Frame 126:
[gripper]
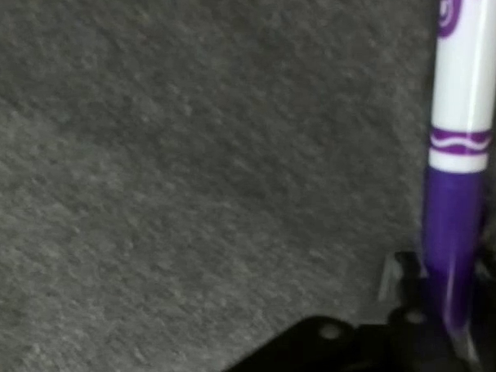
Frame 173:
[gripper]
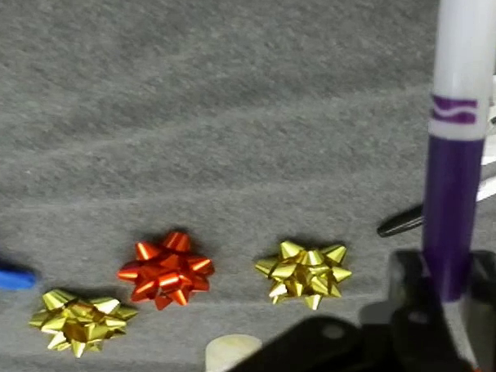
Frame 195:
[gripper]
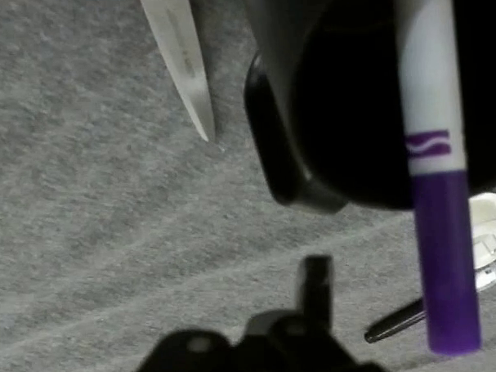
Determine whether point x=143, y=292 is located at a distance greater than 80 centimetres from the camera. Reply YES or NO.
NO
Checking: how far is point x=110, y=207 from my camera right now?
29.3 centimetres
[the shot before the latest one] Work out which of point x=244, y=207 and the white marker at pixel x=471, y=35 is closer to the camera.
The white marker at pixel x=471, y=35
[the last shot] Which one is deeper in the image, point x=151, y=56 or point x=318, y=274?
Point x=151, y=56
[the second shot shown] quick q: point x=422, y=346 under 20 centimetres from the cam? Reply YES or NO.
YES
